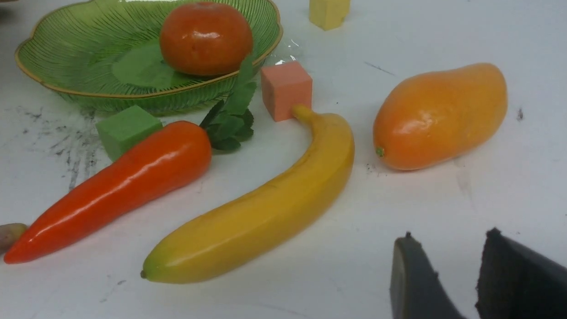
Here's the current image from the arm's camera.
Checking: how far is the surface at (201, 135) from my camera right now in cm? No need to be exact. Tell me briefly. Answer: In camera coordinates, the surface at (201, 135) has a depth of 28 cm.
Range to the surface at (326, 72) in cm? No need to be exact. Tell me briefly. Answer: The camera is separated from the surface at (326, 72) by 42 cm.
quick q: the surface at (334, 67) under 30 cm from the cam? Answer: no
